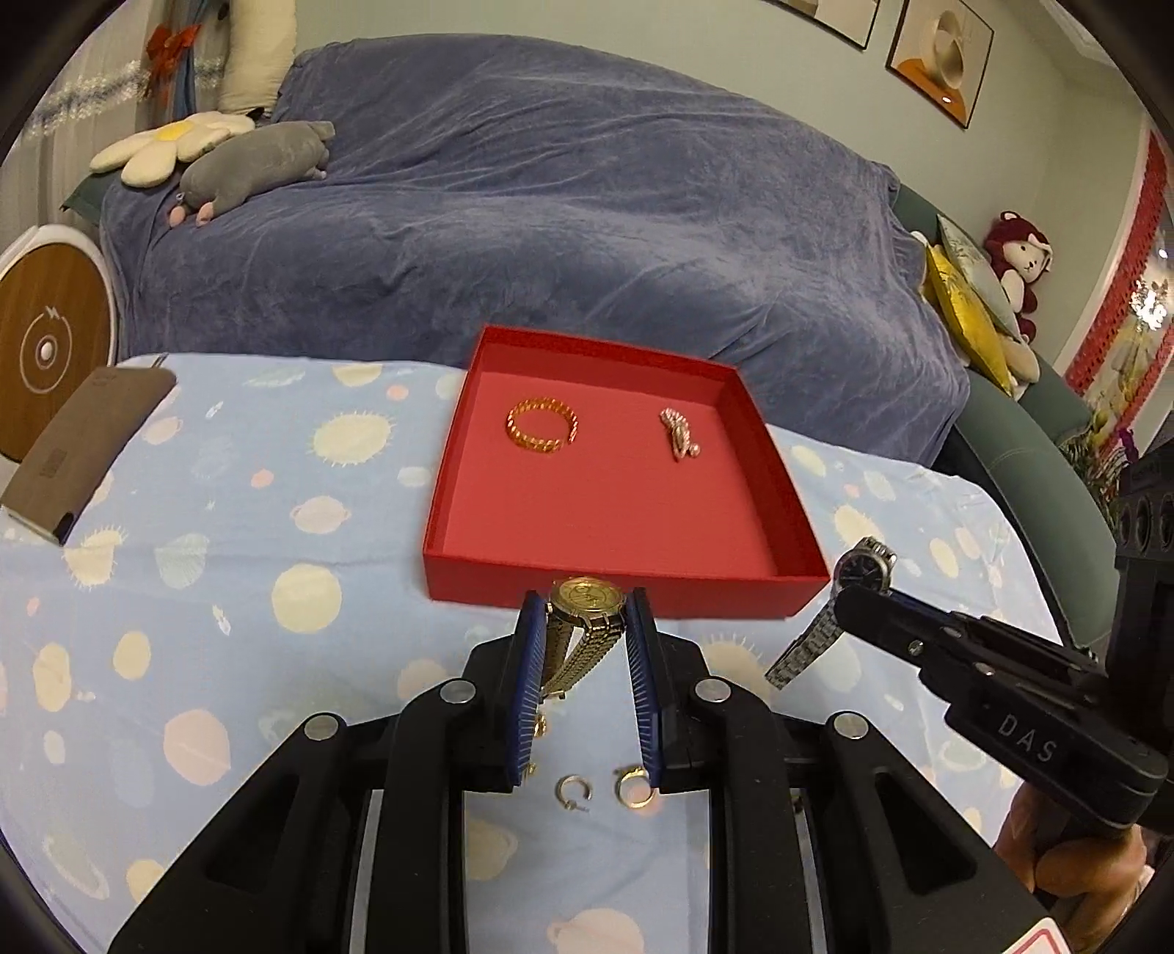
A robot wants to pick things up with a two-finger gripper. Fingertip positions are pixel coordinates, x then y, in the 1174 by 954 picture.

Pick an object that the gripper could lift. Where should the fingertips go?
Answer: [[658, 433], [695, 437]]

